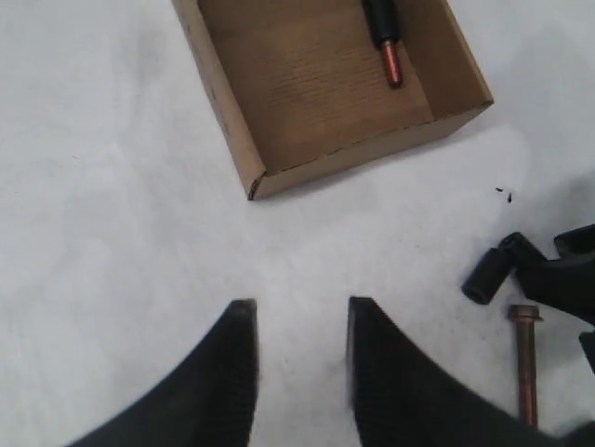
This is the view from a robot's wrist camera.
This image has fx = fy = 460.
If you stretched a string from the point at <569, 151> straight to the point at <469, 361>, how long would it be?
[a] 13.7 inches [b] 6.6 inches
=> b
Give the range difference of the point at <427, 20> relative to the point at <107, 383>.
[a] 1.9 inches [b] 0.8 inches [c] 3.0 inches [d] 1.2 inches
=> a
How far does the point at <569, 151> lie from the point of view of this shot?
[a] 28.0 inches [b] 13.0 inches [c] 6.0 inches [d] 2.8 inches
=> b
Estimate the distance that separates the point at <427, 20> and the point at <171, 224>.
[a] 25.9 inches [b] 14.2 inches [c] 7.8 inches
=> c
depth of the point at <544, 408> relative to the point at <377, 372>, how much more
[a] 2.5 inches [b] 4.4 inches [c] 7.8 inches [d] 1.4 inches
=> c
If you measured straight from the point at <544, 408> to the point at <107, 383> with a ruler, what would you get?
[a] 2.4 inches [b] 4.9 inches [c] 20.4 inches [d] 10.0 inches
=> d
